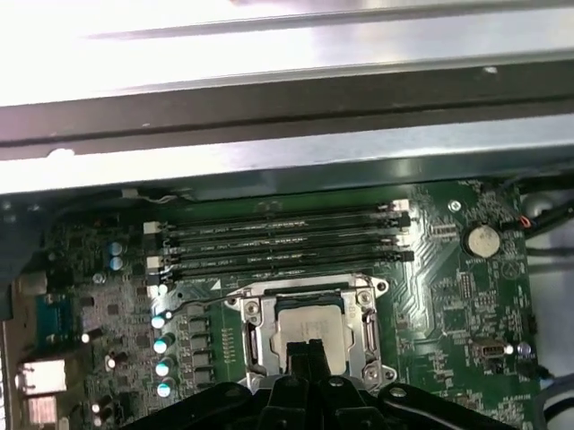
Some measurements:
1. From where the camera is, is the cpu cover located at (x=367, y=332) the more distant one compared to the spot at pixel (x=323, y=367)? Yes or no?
yes
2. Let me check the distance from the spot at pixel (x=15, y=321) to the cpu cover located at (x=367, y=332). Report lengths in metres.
0.200
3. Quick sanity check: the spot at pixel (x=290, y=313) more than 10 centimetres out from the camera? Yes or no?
yes
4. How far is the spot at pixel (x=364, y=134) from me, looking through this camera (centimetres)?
7.6
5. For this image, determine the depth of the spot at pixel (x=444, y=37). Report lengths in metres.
0.256
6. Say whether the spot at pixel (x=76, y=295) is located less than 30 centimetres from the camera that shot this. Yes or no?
yes
